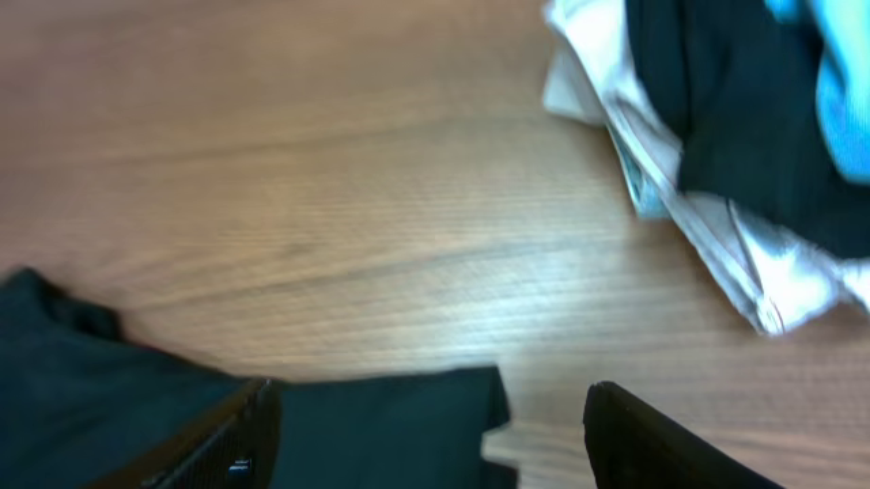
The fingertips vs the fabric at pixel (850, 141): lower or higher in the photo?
In the photo, the fingertips appear lower than the fabric at pixel (850, 141).
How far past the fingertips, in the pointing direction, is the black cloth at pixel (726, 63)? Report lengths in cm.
Around 13.3 cm forward.
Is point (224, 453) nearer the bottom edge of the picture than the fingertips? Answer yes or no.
Yes.
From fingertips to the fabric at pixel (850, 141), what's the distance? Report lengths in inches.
Distance is 7.7 in.
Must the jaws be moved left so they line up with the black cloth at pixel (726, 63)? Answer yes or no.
No
